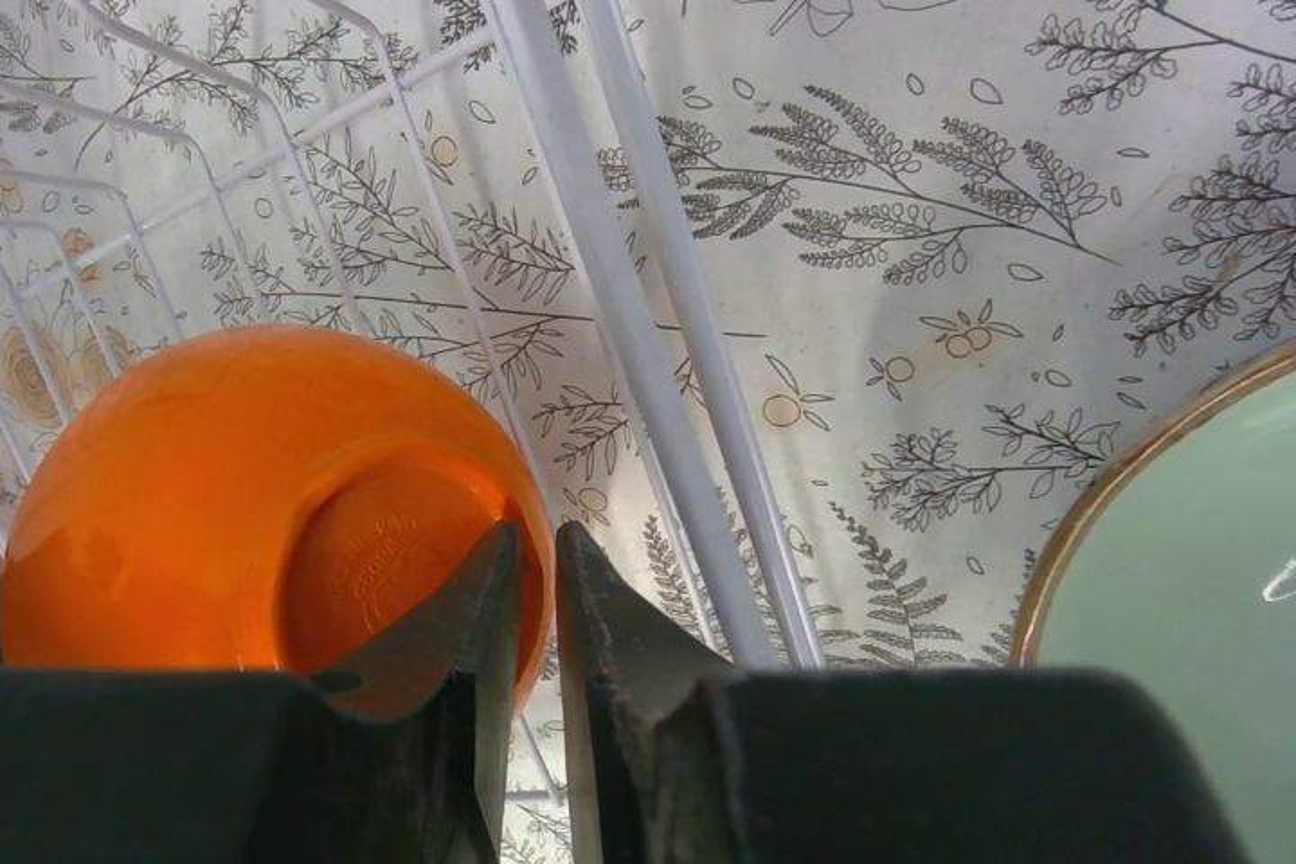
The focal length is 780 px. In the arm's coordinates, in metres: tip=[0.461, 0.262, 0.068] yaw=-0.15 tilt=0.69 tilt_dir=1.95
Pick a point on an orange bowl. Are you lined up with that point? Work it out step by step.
Orange bowl: at (270, 486)
Spot straight below the gripper: (629, 446)
Offset right in the image ≈ -0.037 m
Offset up in the image ≈ 0.015 m (as if seen from straight overhead; perspective puts the point's pixel below the landing spot)
Image right, in the arm's axes = (cos(yaw), sin(yaw)) = (cos(-0.15), sin(-0.15)) = (0.989, -0.149)
Image up, in the arm's axes = (-sin(yaw), cos(yaw)) = (0.149, 0.989)
Move = offset right * image right + offset up * image up = -0.037 * (0.989, -0.149) + 0.015 * (0.149, 0.989) = (-0.034, 0.020) m
New position = tip + move = (0.461, 0.262) + (-0.034, 0.020) = (0.427, 0.282) m
Length of the move = sqrt((-0.034)^2 + 0.020^2) = 0.039 m
Lined up (within 0.02 m)? 0.039 >= 0.02, so no
